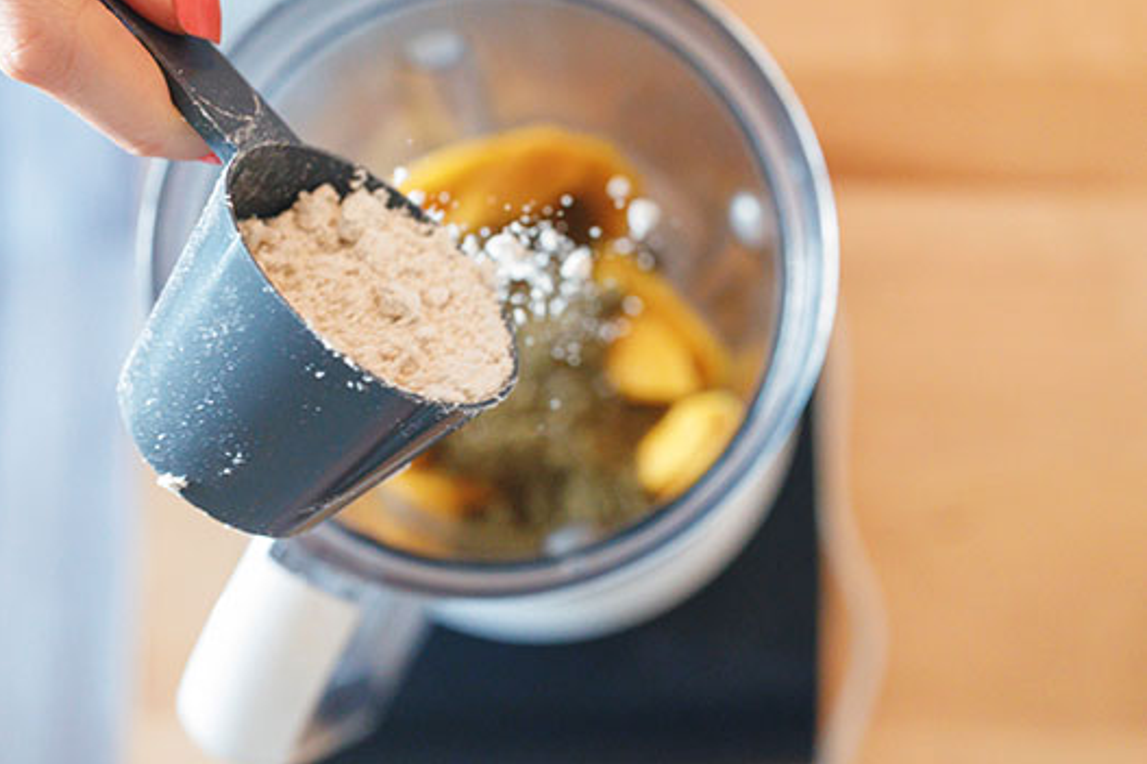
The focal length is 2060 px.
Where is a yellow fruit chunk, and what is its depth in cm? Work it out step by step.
Position in the image: (525, 179)
Edges: (405, 177), (638, 179)
Apparent size = sqrt((638 - 405)^2 + (179 - 177)^2) = 233 px
True size ≈ 4.9 cm
Distance from the camera = focal length * true size / apparent size = 2060 * 4.9 / 233 = 43.3 cm
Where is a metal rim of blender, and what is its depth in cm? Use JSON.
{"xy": [758, 419], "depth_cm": 41.4}
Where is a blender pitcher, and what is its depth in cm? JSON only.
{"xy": [714, 244], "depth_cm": 45.9}
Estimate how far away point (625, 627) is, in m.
0.478
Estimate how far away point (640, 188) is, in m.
0.449
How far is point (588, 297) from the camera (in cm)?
42.6
